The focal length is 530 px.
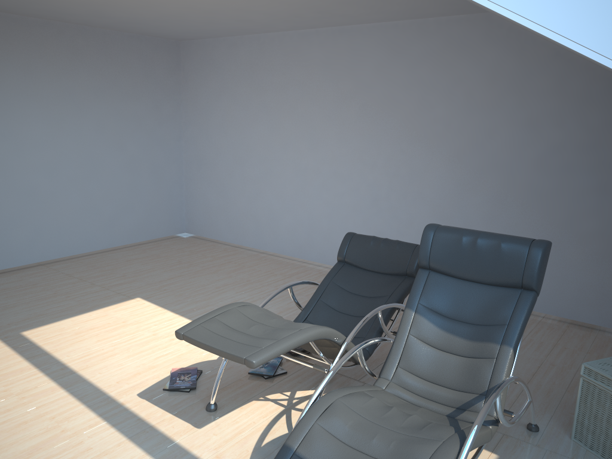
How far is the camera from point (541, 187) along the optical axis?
5.12 m

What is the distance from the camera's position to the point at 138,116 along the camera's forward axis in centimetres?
743

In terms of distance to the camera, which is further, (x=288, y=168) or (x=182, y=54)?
(x=182, y=54)

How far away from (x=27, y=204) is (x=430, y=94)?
16.0 feet

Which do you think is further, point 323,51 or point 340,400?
point 323,51

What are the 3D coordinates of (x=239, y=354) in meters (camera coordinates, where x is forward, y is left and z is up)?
(2.75, 0.35, -0.65)

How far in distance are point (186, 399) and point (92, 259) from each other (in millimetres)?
3969

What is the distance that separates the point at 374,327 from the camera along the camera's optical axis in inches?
146

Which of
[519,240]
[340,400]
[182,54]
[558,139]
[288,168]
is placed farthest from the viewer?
[182,54]

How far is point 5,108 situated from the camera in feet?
19.8

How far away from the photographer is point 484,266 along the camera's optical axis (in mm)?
3120

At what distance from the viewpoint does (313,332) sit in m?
3.01

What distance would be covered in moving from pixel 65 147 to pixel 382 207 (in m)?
4.02

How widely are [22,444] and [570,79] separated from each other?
513 cm

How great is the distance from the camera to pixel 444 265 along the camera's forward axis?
3.25 meters

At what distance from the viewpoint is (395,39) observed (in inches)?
228

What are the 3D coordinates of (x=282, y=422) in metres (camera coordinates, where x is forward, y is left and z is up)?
(3.36, 0.15, -1.23)

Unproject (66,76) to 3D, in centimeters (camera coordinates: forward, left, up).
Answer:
(654, 295, 188)

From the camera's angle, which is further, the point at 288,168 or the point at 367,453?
the point at 288,168

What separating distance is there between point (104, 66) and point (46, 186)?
1747 millimetres

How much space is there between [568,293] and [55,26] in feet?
21.1

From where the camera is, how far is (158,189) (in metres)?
7.89

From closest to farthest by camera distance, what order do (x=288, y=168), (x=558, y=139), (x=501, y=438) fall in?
1. (x=501, y=438)
2. (x=558, y=139)
3. (x=288, y=168)
